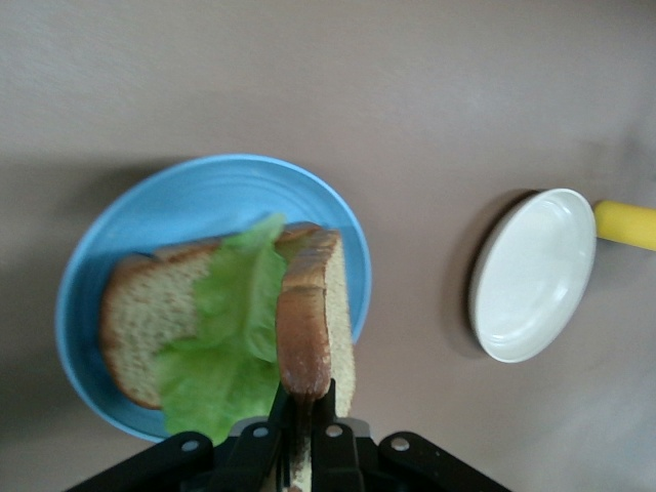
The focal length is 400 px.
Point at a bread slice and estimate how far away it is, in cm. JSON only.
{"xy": [147, 304], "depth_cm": 23.0}
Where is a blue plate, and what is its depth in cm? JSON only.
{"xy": [215, 195], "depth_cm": 24.4}
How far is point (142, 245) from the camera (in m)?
0.23
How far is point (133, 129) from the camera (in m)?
0.22
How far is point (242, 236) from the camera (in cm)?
24.5
